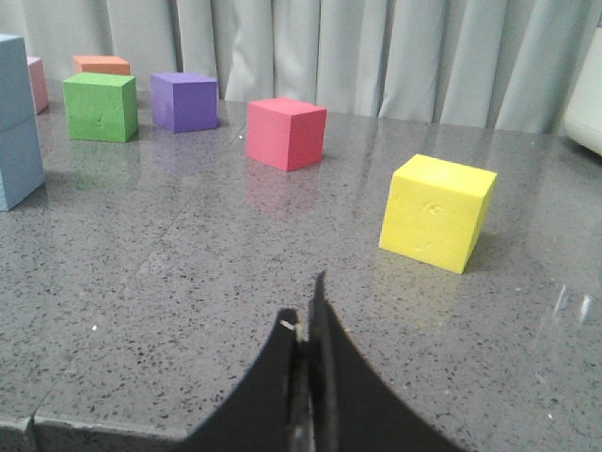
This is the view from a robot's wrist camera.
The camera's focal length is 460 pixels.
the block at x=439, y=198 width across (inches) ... 2.5
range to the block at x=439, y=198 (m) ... 0.313
